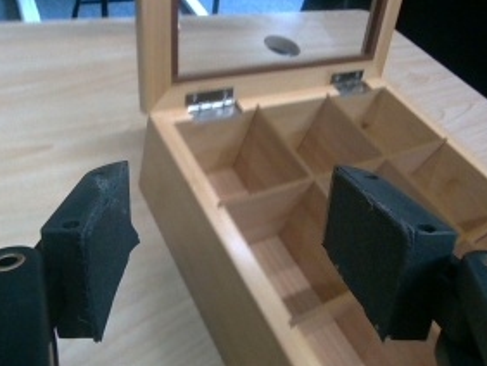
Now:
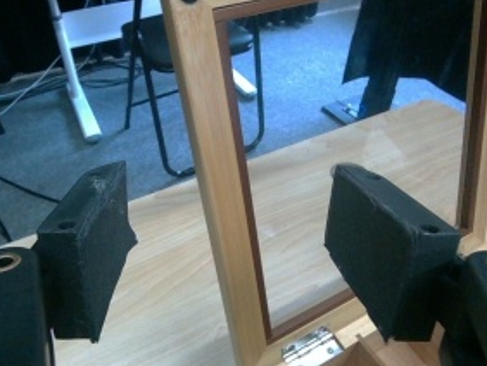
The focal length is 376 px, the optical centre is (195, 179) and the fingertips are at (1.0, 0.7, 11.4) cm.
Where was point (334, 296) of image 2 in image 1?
[246, 66]
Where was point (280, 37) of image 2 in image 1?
out of view
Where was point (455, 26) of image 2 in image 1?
out of view
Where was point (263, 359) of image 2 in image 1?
[166, 97]
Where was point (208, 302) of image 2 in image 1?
[124, 106]
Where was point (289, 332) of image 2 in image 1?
[194, 80]
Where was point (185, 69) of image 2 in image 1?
out of view
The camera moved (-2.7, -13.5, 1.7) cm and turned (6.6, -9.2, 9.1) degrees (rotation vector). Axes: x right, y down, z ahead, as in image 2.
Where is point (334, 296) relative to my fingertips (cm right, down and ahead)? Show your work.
In image 1: (246, 66)
Lens distortion: small
With the camera's turn undone = (246, 66) rotated by (-6.6, 9.2, -9.1) degrees = (291, 98)
Parallax in y = 98 - 296 = -198 px
Pixels from centre = 98 - 179 = -81 px
Depth = (focal length * move down - pixels from centre * move ahead) / parallax = (376 * (-13.5) - (-81) * 1.7) / (-198) = (-5076 - (-137.7)) / (-198) = -4938.3 / (-198) = 24.9 cm
Right of the camera = (x - centre x) * depth / focal length = (334 - 195) * 24.9 / 376 = 9.2 cm
Down from the camera = (y - centre y) * depth / focal length = (296 - 179) * 24.9 / 376 = 7.7 cm
From the fingertips = (right, down, depth) - fingertips = (9.2, 7.7, 24.9) - (1.0, 0.7, 11.4) = (8.2, 7.0, 13.5) cm
Between the fingers? no
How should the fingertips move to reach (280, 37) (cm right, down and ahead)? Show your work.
In image 1: out of view, so can't triangulate
Depth ~ 17.8 cm
Right of the camera = (x - centre x) * depth / focal length = (280 - 195) * 17.8 / 376 = 4.0 cm
Down from the camera = (y - centre y) * depth / focal length = (37 - 179) * 17.8 / 376 = -6.7 cm
From the fingertips = (right, down, depth) - fingertips = (4.0, -6.7, 17.8) - (1.0, 0.7, 11.4) = (3.0, -7.4, 6.4) cm
Between the fingers? no
